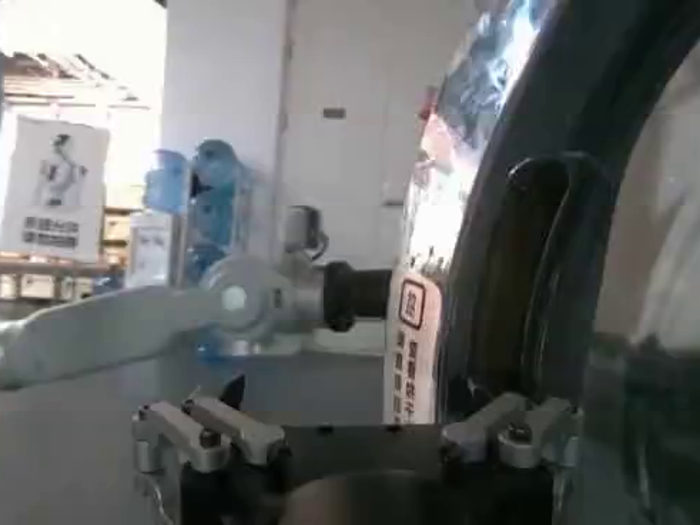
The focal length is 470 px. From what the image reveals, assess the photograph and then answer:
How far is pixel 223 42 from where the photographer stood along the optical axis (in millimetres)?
3938

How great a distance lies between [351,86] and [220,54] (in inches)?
45.00

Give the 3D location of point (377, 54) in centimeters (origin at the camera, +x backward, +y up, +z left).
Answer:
(-387.4, 168.4, -21.6)

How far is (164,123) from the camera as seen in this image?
394.5 cm

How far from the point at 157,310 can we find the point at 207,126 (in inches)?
148.78

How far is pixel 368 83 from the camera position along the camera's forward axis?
387.2cm

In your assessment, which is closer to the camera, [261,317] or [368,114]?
[261,317]

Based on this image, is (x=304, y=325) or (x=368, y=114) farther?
(x=368, y=114)

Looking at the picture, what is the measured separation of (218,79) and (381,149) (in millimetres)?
1490

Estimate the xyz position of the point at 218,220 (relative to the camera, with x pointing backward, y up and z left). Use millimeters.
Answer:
(-3737, 335, 1051)

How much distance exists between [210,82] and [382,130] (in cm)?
150.8

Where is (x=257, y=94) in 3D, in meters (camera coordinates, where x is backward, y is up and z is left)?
(-3.914, 1.390, 0.775)

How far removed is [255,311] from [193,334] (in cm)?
8.0

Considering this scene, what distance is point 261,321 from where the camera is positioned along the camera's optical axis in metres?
0.477

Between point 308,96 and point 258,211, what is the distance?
1.032 metres

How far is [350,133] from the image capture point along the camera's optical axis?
152.30 inches

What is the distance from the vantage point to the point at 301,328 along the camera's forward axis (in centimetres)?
48.8

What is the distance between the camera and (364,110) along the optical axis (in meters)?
3.867

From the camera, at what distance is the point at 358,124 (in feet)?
12.687

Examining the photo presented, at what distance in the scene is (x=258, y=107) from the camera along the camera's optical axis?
391.2 centimetres
